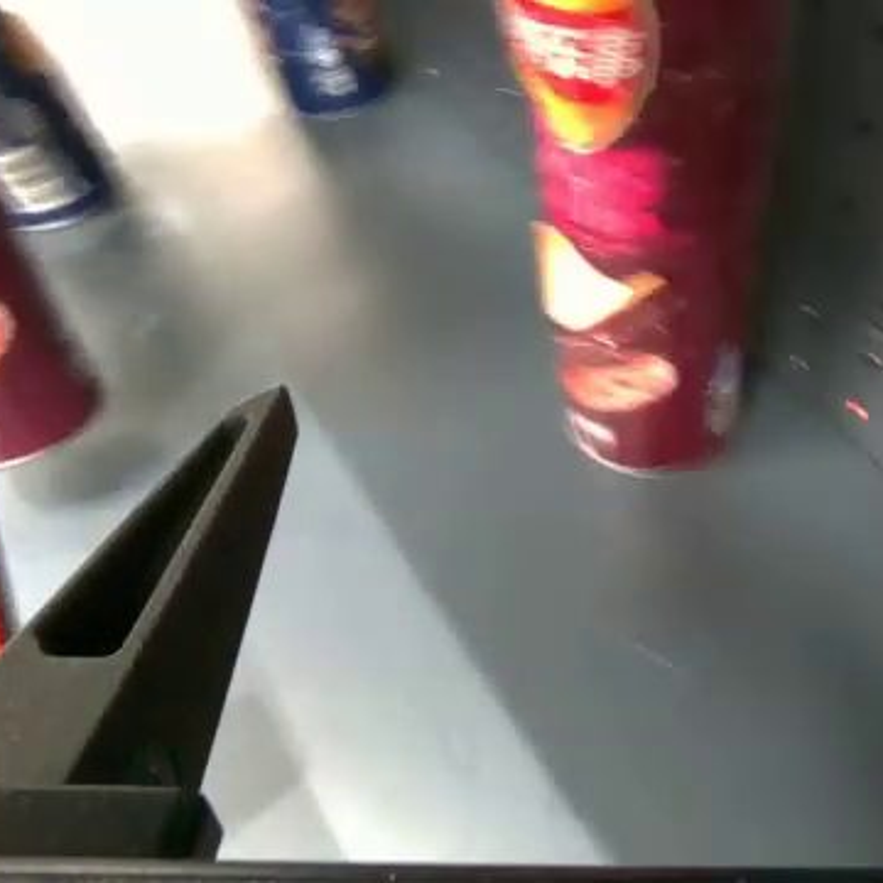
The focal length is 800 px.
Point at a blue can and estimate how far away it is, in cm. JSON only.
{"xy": [327, 40], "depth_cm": 44.6}
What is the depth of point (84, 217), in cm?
43.7
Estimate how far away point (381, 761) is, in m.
0.259
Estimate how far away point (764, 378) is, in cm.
32.0
